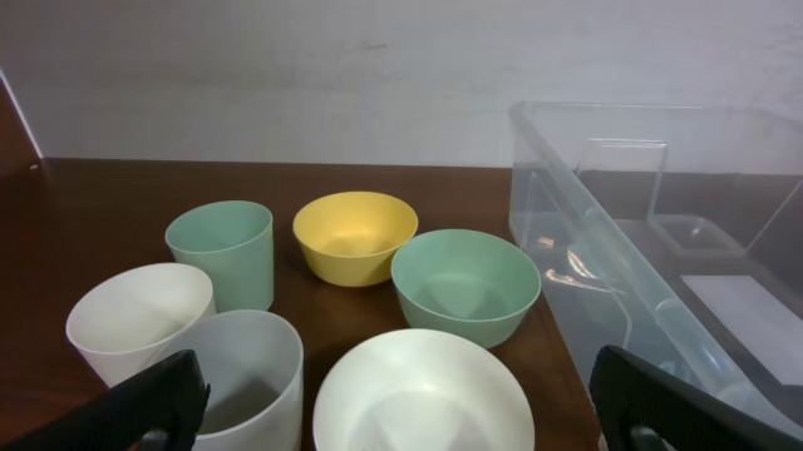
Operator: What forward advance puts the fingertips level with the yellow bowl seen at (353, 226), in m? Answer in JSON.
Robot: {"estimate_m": 0.330}
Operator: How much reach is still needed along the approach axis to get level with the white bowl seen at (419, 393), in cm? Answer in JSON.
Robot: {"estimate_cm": 12.6}
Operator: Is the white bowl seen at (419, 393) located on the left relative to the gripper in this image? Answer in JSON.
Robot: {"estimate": false}
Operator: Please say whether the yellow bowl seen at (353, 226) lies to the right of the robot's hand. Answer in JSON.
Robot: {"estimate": false}
